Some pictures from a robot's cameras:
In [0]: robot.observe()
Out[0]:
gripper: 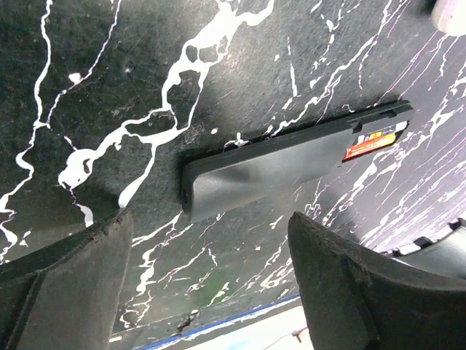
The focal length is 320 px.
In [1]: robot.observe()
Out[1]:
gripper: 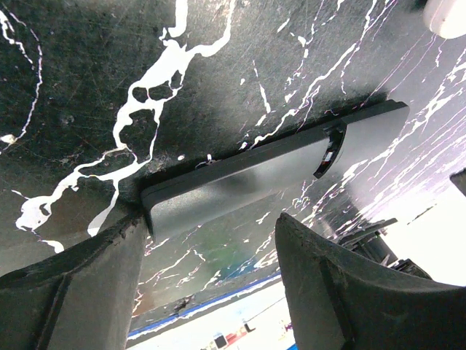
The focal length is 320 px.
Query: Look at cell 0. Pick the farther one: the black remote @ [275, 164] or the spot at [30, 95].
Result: black remote @ [275, 164]
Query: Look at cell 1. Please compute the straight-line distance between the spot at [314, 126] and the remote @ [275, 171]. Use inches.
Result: 1.2
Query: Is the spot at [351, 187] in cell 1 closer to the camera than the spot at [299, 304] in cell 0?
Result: Yes
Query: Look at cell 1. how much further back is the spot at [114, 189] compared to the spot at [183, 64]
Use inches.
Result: 1.1
